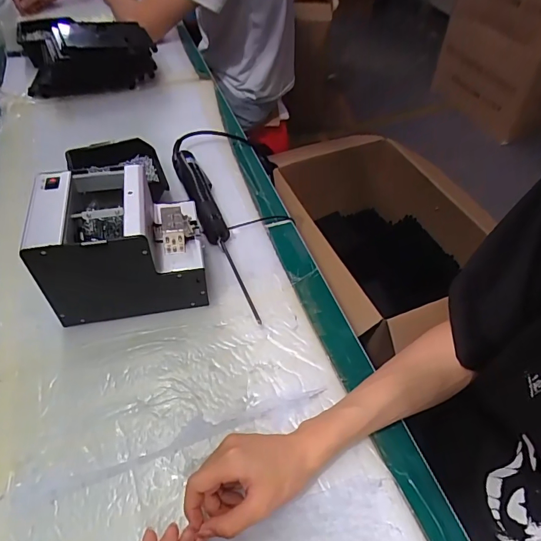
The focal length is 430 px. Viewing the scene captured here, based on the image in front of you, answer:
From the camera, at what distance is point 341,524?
1.306ft

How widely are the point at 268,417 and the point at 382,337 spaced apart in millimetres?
551

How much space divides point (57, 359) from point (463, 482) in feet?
1.501

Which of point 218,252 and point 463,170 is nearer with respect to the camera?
point 218,252

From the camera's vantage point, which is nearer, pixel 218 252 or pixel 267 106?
pixel 218 252

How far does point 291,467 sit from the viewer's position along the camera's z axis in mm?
381

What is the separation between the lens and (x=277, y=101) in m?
1.327

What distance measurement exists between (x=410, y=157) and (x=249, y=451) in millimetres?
1285

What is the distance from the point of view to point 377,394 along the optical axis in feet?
1.377

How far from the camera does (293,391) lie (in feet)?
1.583

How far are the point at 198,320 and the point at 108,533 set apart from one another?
9.42 inches

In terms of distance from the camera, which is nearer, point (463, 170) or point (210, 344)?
point (210, 344)

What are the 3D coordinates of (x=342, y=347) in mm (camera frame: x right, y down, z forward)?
(88, 95, 522)

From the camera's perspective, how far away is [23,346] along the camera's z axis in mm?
504

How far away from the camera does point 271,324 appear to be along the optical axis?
53.8cm

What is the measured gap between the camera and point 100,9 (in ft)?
4.317

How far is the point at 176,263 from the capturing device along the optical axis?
49.9 centimetres

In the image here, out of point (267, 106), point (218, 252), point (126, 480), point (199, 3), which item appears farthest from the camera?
point (267, 106)

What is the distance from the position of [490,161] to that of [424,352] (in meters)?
1.793

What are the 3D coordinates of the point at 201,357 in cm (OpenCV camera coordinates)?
(-8.1, 10.3, 50.6)

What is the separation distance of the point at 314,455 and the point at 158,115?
2.562 feet

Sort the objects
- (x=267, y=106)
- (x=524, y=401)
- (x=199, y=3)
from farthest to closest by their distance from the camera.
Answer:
(x=267, y=106) → (x=199, y=3) → (x=524, y=401)

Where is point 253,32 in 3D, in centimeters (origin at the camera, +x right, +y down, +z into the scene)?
(-4.4, -62.5, 111.5)
